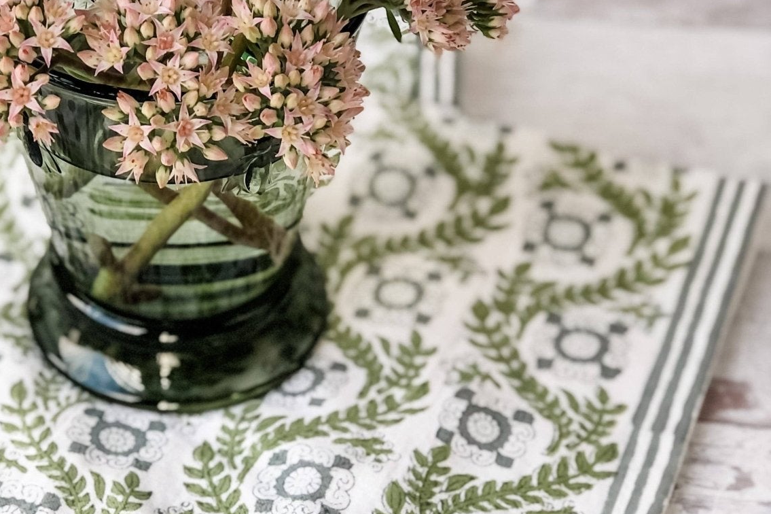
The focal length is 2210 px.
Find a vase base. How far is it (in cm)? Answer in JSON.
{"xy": [184, 345], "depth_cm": 68.8}
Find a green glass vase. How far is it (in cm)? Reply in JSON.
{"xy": [170, 269], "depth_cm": 66.3}
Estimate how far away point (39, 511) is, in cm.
66.4
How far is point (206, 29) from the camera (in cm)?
55.4
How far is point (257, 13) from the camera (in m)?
0.56
